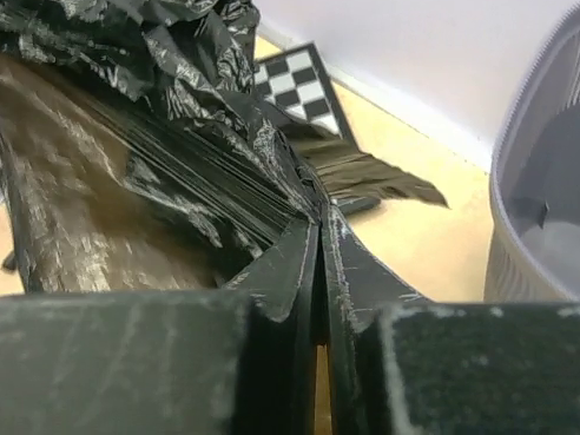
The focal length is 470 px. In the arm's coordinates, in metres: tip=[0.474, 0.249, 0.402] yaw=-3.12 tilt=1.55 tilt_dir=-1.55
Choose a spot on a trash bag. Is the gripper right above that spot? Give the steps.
Trash bag: pixel (146, 172)
Spot straight below the gripper: (320, 214)
Gap right in the picture ~ -0.061 m
Gap up in the picture ~ 0.019 m
Picture right, in the arm's axes = (cos(yaw), sin(yaw)) = (cos(-3.12), sin(-3.12)) = (-1.000, -0.022)
Picture up, in the arm's axes = (-sin(yaw), cos(yaw)) = (0.022, -1.000)
Move = gap right * picture right + gap up * picture up = -0.061 * (-1.000, -0.022) + 0.019 * (0.022, -1.000) = (0.061, -0.018) m
Goal = tip + move = (0.474, 0.249) + (0.061, -0.018) = (0.535, 0.231) m
Length of the move = sqrt(0.061**2 + (-0.018)**2) = 0.064 m
Lined up (within 0.02 m)? 0.064 >= 0.02, so no
